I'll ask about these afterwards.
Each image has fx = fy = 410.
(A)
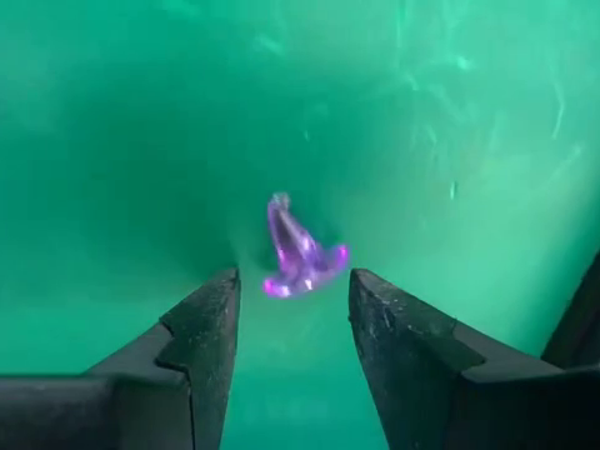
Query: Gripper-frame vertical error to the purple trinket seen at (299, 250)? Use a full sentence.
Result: In the wrist camera image, the vertical offset of the purple trinket seen at (299, 250) from the gripper's pointing line is 11 mm up.
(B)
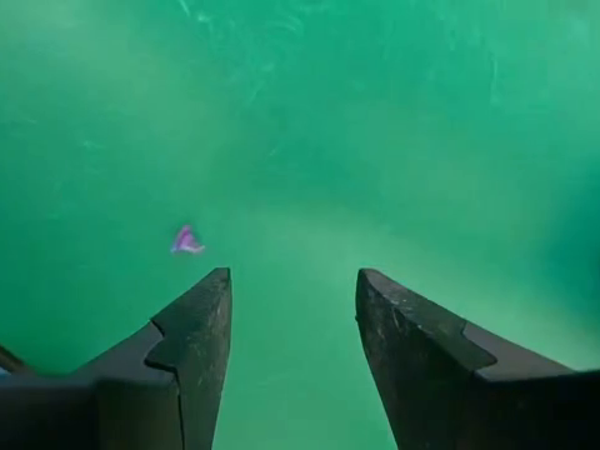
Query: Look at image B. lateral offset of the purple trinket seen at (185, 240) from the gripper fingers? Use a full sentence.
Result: The arm's lateral step to align the jaws with the purple trinket seen at (185, 240) is 71 mm to the left.
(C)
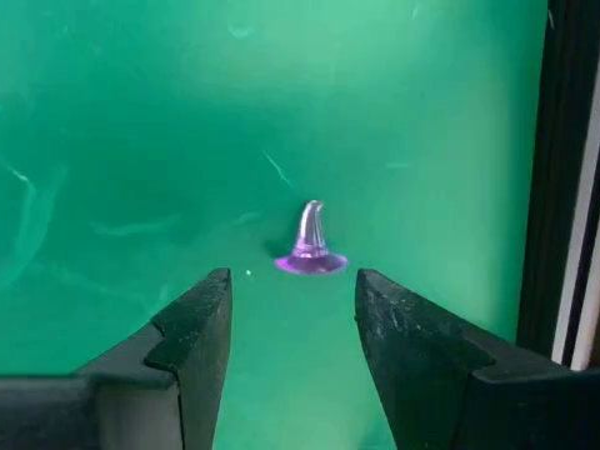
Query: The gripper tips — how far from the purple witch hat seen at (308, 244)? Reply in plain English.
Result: Straight-line range from the fingertips to the purple witch hat seen at (308, 244): 29 mm.
